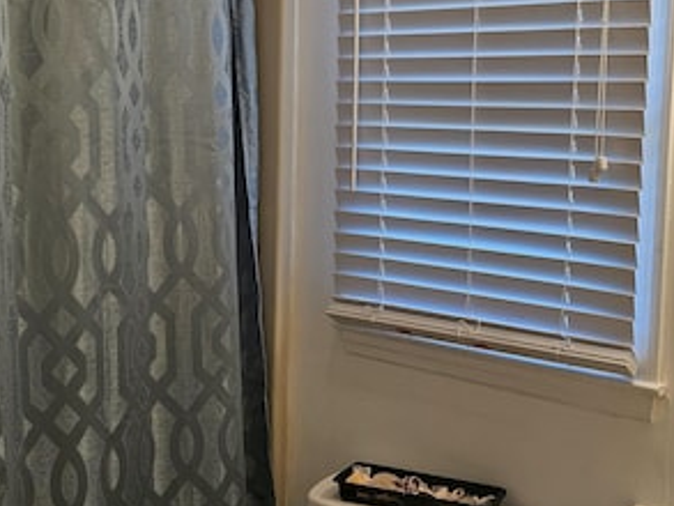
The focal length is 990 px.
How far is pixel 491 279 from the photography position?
5.82 ft

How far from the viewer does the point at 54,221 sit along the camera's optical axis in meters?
1.76

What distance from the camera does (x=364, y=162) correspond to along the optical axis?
6.32 feet

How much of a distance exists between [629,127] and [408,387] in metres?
0.67

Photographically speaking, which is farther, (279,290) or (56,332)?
(279,290)

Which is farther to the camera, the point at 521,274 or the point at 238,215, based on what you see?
the point at 238,215

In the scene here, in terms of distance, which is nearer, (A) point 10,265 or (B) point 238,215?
(A) point 10,265

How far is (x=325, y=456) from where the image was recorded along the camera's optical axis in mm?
2088

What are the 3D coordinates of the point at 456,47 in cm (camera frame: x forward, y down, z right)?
(177, -37, 22)

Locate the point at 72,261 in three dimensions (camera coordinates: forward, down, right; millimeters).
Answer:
(1773, 12, -462)

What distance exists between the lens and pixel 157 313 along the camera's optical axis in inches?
75.3

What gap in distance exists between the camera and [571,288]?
65.7 inches

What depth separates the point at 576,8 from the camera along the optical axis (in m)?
1.61

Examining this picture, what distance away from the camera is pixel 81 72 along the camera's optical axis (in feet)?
5.71

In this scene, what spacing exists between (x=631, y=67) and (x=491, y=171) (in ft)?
1.03

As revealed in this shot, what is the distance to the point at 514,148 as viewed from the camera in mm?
1713

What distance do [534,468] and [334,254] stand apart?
0.57 meters

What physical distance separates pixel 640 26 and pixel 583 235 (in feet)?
1.17

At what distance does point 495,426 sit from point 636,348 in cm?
32

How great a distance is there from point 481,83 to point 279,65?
1.58 feet

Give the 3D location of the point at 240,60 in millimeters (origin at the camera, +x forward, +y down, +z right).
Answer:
(1986, -386, -192)
